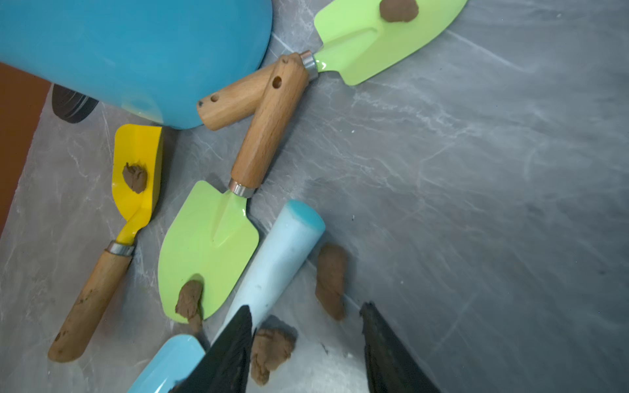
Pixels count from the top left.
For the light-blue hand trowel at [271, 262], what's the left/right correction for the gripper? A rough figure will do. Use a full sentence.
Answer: The side-to-side move that centers the gripper on the light-blue hand trowel at [271, 262] is 21 mm left.
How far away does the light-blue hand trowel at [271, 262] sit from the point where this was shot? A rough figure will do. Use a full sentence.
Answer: The distance from the camera to the light-blue hand trowel at [271, 262] is 121 mm.
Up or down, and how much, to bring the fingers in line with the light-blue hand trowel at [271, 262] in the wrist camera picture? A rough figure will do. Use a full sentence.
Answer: In the gripper's own frame, the light-blue hand trowel at [271, 262]'s up/down displacement from the approach line is 2 mm up.
